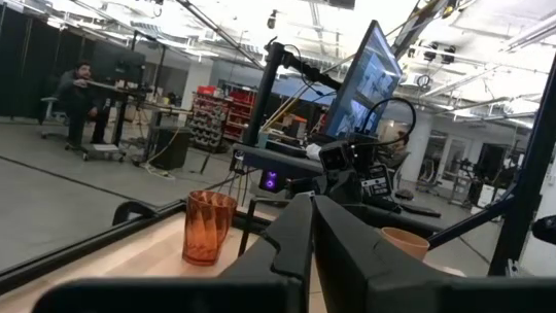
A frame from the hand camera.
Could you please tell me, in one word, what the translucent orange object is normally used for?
Drinking

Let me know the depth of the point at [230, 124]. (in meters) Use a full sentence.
The point at [230, 124] lies at roughly 5.37 meters from the camera.

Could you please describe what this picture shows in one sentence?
The picture shows a large indoor workspace seen past dark gripper fingers, with a light-coloured work surface in front, and equipment and people further back.

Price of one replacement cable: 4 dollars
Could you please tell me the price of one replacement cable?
One replacement cable costs 4 dollars.

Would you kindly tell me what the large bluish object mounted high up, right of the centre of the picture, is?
It is a monitor with its screen lit up.

